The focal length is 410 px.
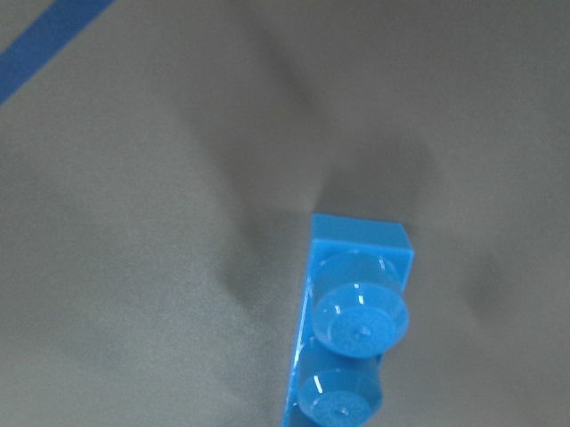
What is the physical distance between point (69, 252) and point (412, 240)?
0.127 metres

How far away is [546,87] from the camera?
0.397 ft

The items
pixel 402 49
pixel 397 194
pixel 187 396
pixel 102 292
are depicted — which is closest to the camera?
pixel 402 49

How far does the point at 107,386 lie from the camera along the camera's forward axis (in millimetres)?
189

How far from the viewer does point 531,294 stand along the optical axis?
15.4 cm

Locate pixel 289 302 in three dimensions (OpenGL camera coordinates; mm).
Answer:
(1, -34, -162)

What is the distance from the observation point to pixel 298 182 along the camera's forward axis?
0.139 meters

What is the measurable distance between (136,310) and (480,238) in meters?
0.134

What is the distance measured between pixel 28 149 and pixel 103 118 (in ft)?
0.098

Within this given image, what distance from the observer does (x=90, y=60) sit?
12.4 centimetres

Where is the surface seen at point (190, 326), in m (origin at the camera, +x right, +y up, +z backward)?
(-0.039, -0.045, -0.170)

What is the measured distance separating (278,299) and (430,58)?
0.099 m

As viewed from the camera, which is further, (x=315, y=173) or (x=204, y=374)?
(x=204, y=374)

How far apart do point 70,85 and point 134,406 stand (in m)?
0.145

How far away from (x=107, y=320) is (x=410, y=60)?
0.491 feet

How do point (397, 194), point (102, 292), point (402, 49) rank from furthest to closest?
point (102, 292)
point (397, 194)
point (402, 49)

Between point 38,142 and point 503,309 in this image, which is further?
point 503,309

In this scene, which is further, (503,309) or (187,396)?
(187,396)

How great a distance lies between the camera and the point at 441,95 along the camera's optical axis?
12.4 cm

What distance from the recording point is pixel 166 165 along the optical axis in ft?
0.454

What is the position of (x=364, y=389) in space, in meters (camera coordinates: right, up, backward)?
(0.024, -0.053, -0.127)

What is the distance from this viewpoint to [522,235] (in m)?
0.143

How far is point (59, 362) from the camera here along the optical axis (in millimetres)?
183
